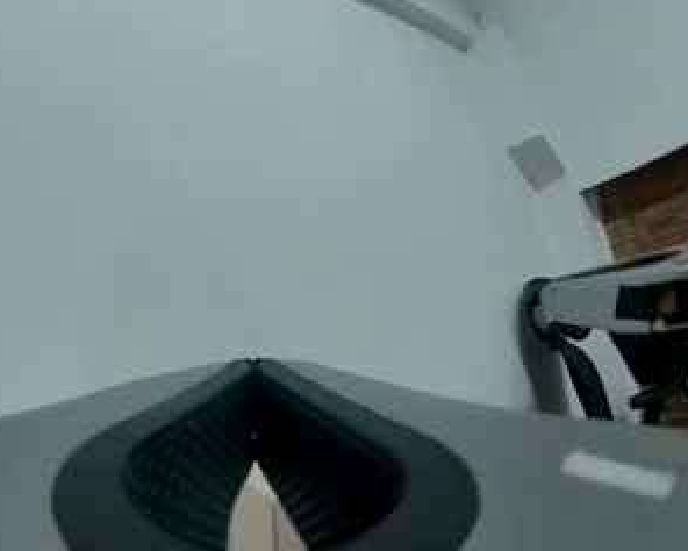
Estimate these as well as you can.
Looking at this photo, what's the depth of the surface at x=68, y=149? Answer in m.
Approximately 0.370 meters
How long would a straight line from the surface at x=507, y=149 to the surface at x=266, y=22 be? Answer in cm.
Approximately 104.5 centimeters
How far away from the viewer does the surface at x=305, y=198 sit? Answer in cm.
Approximately 63.1 centimeters
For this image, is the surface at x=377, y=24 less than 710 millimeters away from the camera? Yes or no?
No
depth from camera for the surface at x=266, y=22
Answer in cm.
Approximately 65.1 centimeters
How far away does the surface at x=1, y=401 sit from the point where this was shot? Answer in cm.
Approximately 29.5 centimeters
